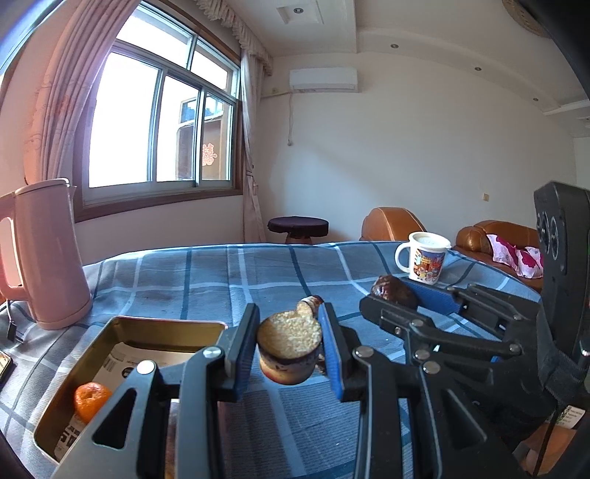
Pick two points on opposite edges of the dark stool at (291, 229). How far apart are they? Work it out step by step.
True size: about 57.4 cm
Endpoints: (268, 229), (328, 230)
Size in pixels = sqrt((328 - 268)^2 + (230 - 229)^2) = 60 px
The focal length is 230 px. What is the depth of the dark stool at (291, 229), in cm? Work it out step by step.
Depth = focal length * true size / size in pixels = 230 * 57.4 / 60 = 220.0 cm
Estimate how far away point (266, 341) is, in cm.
10.3
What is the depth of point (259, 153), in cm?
252.7
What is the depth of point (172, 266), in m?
0.39
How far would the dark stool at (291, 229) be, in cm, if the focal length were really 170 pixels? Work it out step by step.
Depth = focal length * true size / size in pixels = 170 * 57.4 / 60 = 162.6 cm
